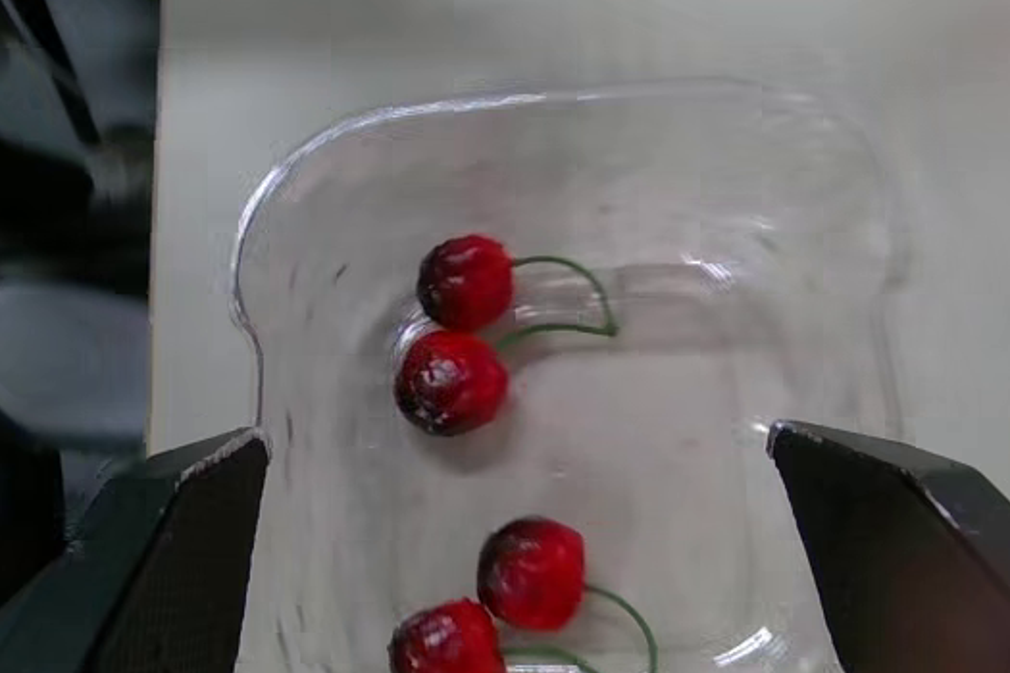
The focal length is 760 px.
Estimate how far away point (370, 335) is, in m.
0.25
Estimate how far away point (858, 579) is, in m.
0.08
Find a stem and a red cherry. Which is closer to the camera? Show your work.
Stem: at (610, 327), depth ~ 23.7 cm
Red cherry: at (447, 666), depth ~ 19.6 cm
Compare the depths: 19.6 < 23.7
Answer: red cherry
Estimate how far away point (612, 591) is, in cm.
21.8
